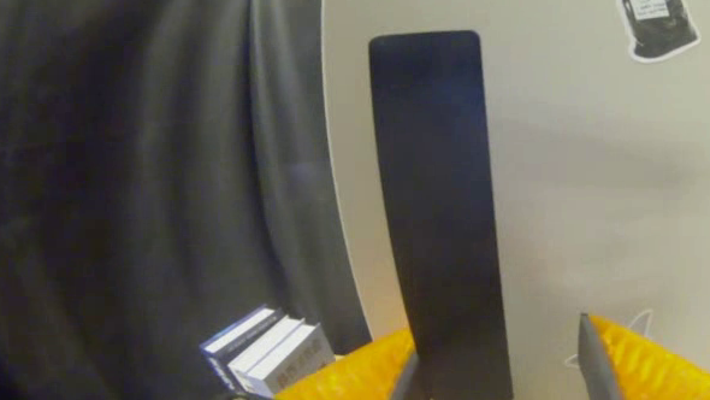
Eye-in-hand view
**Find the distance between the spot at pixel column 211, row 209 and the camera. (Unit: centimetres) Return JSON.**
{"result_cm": 78}

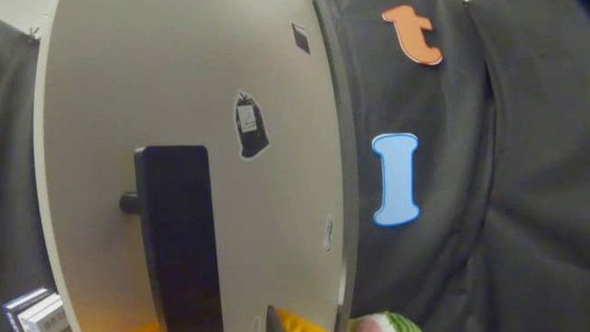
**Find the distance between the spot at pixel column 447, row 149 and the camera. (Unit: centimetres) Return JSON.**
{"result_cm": 89}

